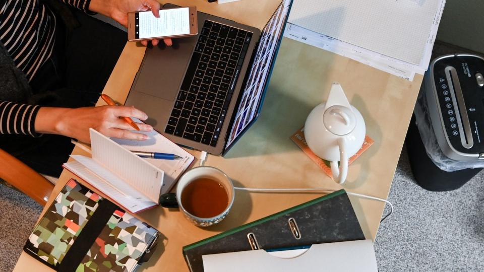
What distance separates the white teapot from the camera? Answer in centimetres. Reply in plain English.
It's roughly 105.3cm from the lens.
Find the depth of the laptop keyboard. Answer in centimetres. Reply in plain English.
I'd estimate 120.6cm.
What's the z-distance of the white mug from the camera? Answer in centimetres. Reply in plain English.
Around 108.2cm.
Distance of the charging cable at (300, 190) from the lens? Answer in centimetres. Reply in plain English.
Looks like 114.3cm.
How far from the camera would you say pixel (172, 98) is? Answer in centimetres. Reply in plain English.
Its depth is about 119.7cm.
